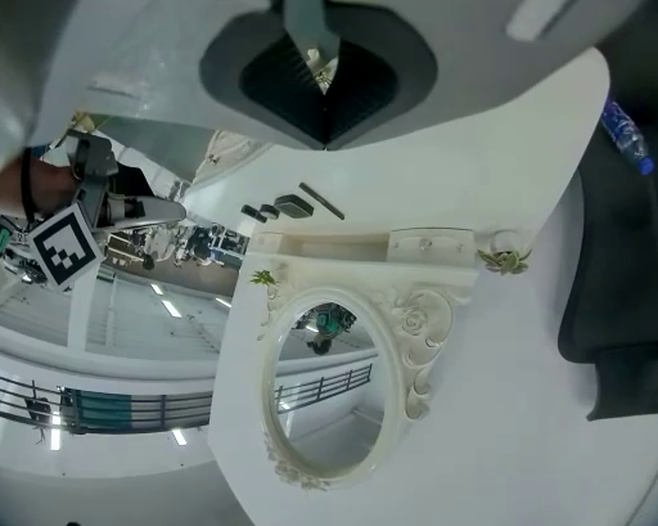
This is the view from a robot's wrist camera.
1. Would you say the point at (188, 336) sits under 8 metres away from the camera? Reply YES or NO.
YES
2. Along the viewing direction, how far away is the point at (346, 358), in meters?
4.9
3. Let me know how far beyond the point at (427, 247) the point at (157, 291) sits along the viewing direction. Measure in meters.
3.6
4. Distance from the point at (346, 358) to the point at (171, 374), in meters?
3.9
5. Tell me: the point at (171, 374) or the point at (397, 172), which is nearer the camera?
point at (397, 172)
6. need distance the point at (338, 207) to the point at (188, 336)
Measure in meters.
4.5
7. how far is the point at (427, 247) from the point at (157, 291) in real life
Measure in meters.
5.8
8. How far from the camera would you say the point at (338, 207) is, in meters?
0.4
